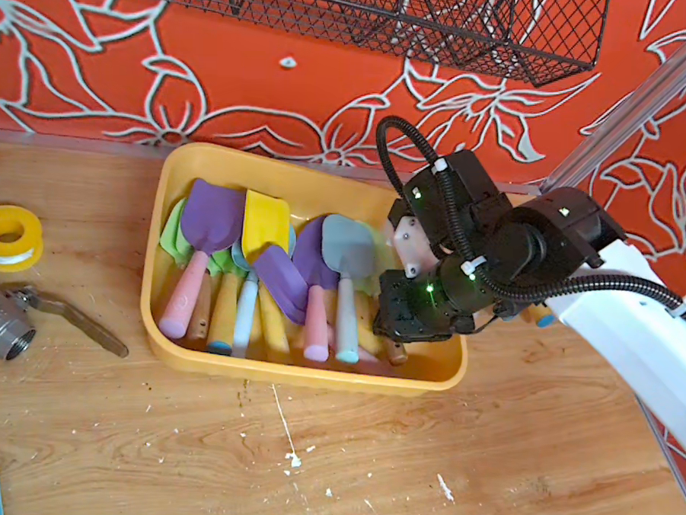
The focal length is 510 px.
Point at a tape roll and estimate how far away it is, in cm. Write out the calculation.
Location: (7, 233)
Endpoints: (4, 205), (10, 271)
Size in the image = √((10 - 4)² + (271 - 205)²) = 66 px
Physical size ≈ 6.3 cm
Distance = focal length × physical size / size in the image = 510 × 6.3 / 66 = 48.7 cm
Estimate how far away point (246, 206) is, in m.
0.590
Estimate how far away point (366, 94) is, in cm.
68.8
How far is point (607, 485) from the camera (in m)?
0.651
